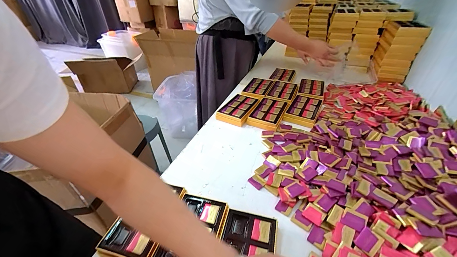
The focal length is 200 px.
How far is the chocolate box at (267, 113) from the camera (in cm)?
74.1
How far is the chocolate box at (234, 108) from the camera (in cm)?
76.9
